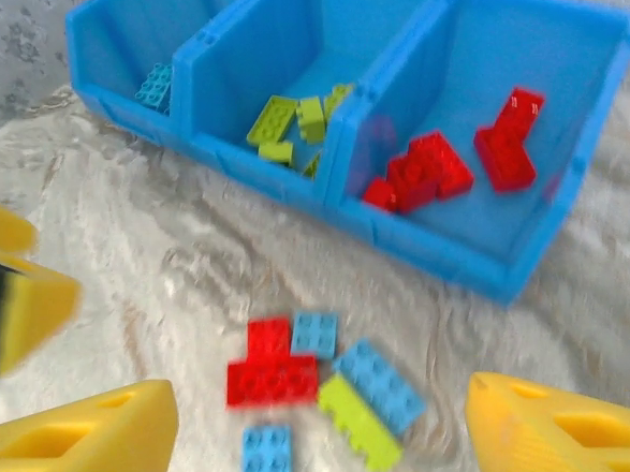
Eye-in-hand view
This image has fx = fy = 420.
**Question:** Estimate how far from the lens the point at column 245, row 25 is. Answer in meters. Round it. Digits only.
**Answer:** 0.37

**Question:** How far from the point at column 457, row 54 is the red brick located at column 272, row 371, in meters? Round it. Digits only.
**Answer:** 0.34

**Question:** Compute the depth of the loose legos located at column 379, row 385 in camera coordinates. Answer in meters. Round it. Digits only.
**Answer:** 0.29

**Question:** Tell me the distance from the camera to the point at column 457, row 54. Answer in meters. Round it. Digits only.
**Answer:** 0.41

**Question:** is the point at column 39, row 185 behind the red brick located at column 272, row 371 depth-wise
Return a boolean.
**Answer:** True

